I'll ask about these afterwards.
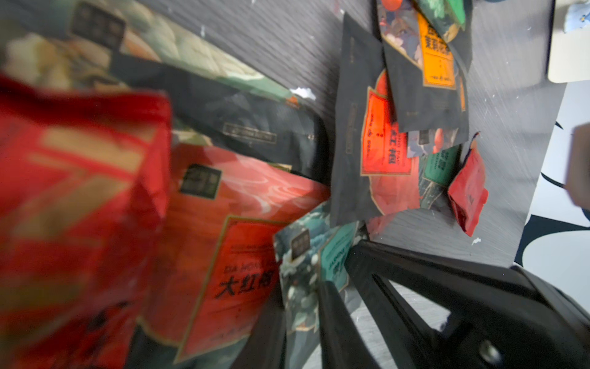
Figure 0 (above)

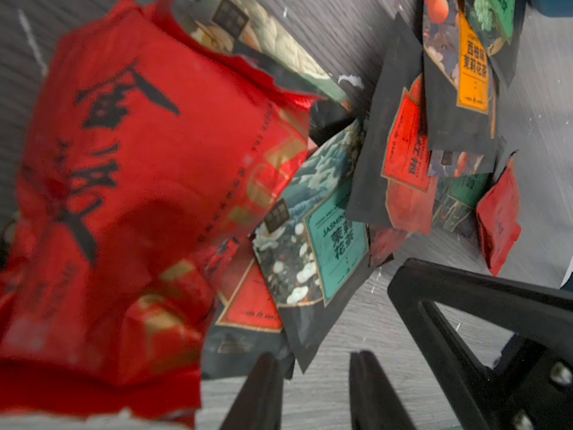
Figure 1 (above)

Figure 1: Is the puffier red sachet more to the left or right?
left

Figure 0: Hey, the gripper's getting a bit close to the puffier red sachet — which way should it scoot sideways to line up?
right

